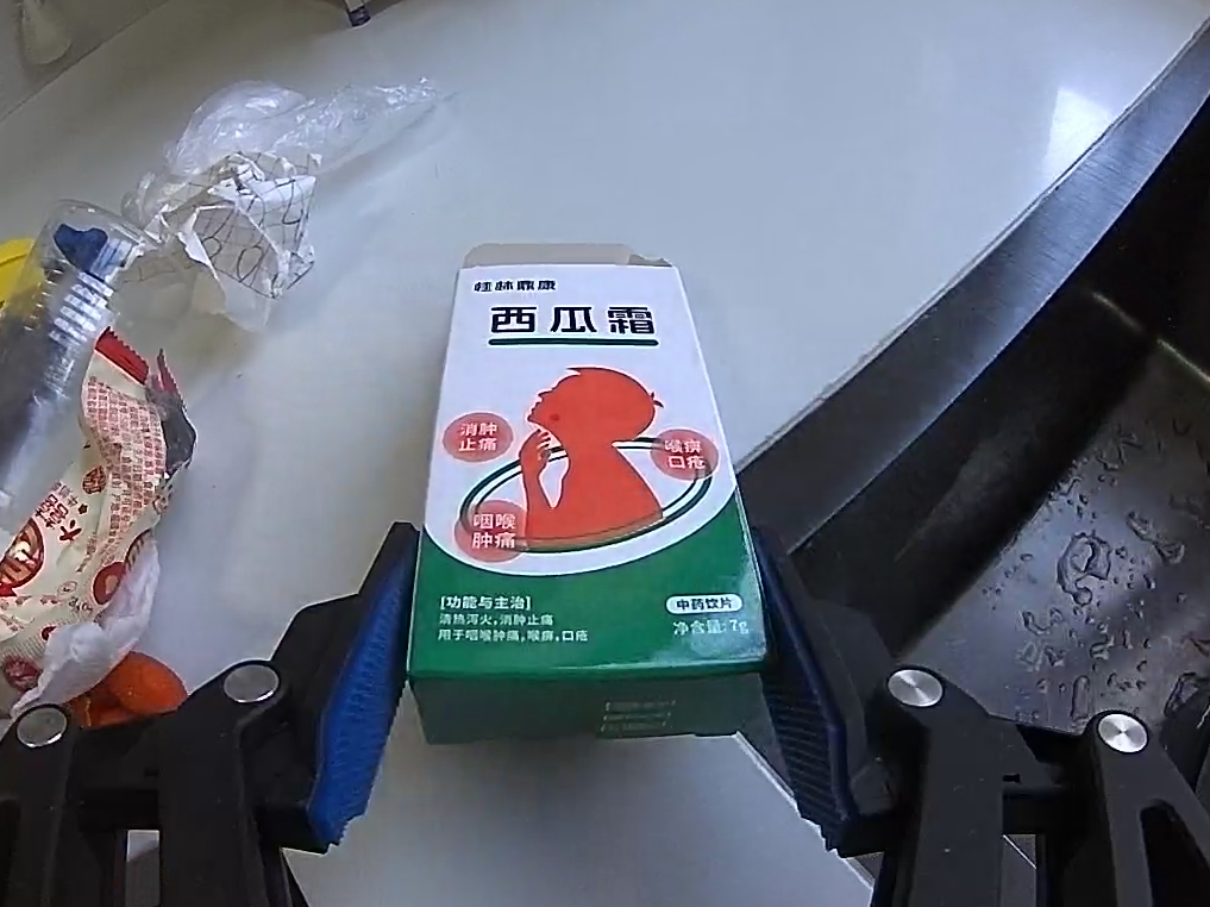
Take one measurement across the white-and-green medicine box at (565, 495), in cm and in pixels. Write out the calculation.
Actual size ≈ 4.9 cm
Endpoints: (427, 495), (738, 495)
Size in the image = 738 − 427 = 311 px
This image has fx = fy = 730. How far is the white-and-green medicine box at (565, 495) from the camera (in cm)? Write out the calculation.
Depth = focal length × actual size / size in the image = 730 × 4.9 / 311 = 11.5 cm
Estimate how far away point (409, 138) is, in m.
0.28
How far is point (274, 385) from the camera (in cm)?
20.9
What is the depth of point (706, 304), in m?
0.19
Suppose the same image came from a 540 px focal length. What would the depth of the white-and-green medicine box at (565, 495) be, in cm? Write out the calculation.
Depth = focal length × actual size / size in the image = 540 × 4.9 / 311 = 8.5 cm
